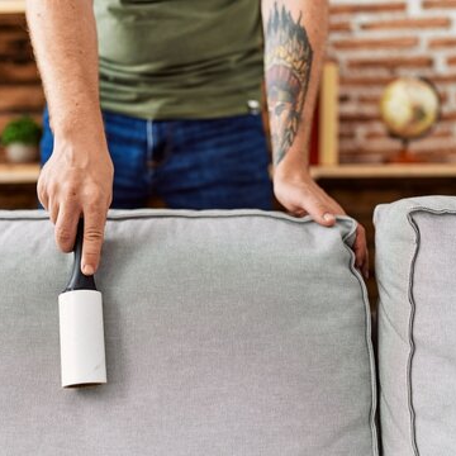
Can you estimate how wide the lint roller near (81, 327) actually is in meters? Return JSON.
=> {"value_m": 0.05}
How wide is the globe, so I know how far to open the claw in meters? Return JSON.
=> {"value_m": 0.13}
Seen from the camera, which is farther off, the blue jeans or the globe? Return JSON.
=> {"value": "globe"}
What's the straight distance from the lint roller near (81, 327) over to the black roller handle near (76, 270) in meters? Return JSON.
=> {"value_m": 0.07}
